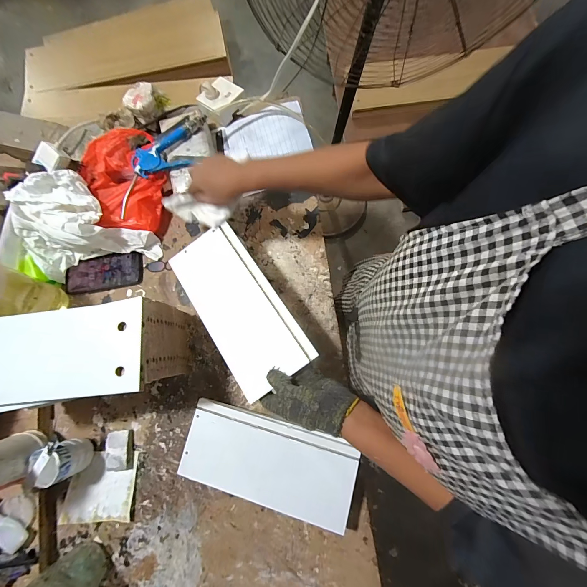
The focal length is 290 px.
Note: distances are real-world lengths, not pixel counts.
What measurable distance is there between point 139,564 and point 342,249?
4.236 ft

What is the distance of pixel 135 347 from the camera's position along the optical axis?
16.35 inches

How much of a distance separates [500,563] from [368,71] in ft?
3.185

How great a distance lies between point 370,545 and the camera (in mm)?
491

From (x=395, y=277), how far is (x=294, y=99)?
623mm

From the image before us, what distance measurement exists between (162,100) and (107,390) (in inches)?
25.51

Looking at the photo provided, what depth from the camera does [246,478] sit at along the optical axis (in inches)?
19.26

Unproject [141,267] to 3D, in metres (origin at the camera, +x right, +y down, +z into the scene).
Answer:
(-0.339, -0.057, 0.645)

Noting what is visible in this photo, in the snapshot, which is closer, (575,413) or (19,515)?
(575,413)

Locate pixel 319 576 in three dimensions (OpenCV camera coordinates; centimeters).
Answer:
(4.4, 47.4, 48.3)

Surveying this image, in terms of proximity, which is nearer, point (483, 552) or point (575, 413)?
point (575, 413)

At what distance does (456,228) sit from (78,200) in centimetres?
65.9

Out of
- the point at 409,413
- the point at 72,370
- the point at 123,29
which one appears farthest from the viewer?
the point at 123,29

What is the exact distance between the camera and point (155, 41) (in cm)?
133.8

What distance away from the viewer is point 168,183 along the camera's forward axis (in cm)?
64.1

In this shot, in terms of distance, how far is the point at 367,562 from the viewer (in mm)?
480

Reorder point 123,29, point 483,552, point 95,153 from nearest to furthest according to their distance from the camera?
1. point 483,552
2. point 95,153
3. point 123,29

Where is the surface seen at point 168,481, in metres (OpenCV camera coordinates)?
(-0.236, 0.356, 0.546)

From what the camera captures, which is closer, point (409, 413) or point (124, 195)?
point (409, 413)

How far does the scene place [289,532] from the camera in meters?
0.509

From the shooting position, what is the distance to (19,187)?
0.560m

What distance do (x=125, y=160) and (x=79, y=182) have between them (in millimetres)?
104

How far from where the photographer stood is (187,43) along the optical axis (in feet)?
4.471
